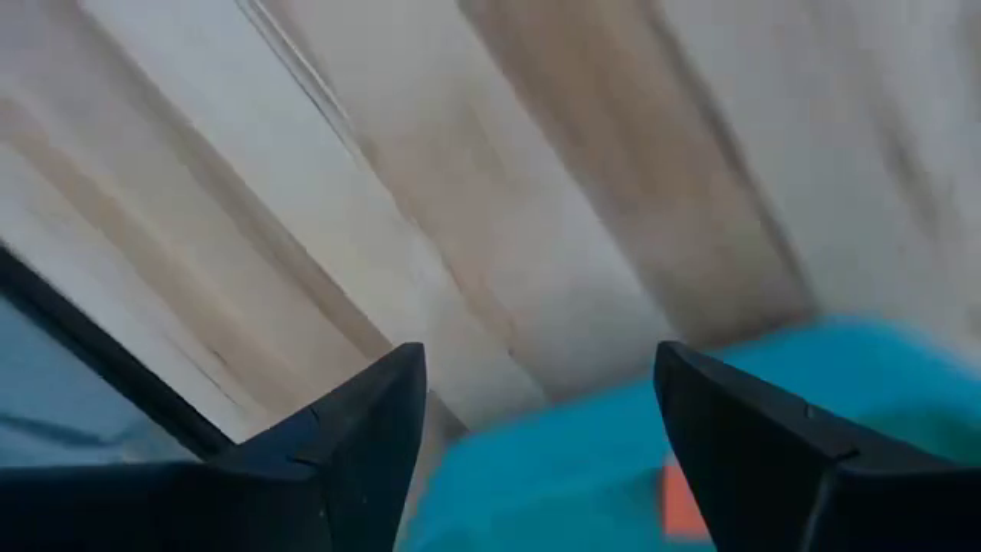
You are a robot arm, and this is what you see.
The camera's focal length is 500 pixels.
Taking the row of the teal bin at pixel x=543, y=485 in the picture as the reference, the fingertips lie above it.
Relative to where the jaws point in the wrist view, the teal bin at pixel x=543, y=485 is 5.4 centimetres down.
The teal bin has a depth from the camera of 14.8 centimetres.
